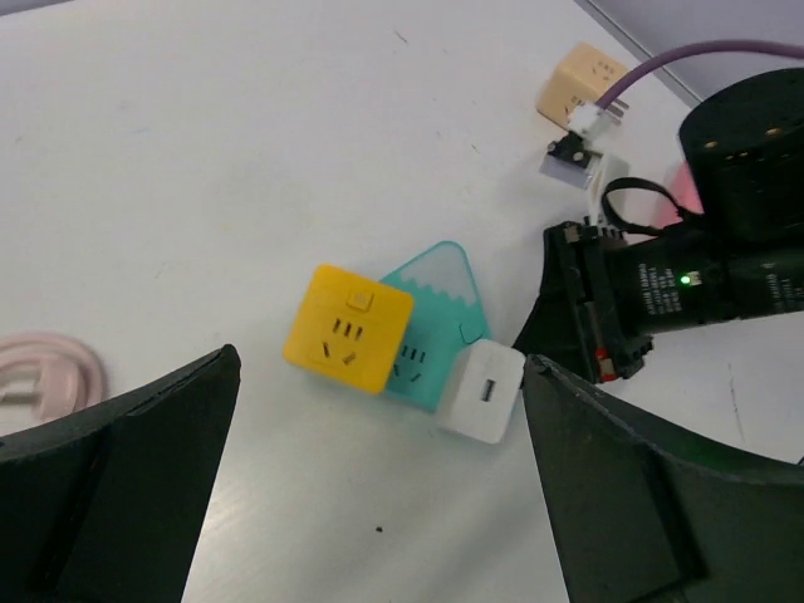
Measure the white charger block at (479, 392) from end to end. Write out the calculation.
Physical size ~ 5.7 cm
Edge pixels: (466, 435), (496, 343)
Apparent size = sqrt((496 - 466)**2 + (435 - 343)**2) = 97 px
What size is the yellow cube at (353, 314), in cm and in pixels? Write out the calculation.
Physical size ~ 5.9 cm
Edge pixels: (330, 377), (367, 278)
Apparent size = sqrt((367 - 330)**2 + (377 - 278)**2) = 106 px
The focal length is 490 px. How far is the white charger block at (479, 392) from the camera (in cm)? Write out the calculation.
Distance from the camera = focal length * physical size / apparent size = 490 * 5.7 / 97 = 28.8 cm
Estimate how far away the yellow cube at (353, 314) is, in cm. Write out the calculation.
Distance from the camera = focal length * physical size / apparent size = 490 * 5.9 / 106 = 27.3 cm
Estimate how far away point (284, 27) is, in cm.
49.3
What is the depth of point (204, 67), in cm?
45.4
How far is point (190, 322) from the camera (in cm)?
34.9
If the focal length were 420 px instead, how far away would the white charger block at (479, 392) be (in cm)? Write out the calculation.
Distance from the camera = focal length * physical size / apparent size = 420 * 5.7 / 97 = 24.7 cm
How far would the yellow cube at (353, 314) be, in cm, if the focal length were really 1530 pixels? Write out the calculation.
Distance from the camera = focal length * physical size / apparent size = 1530 * 5.9 / 106 = 85.2 cm
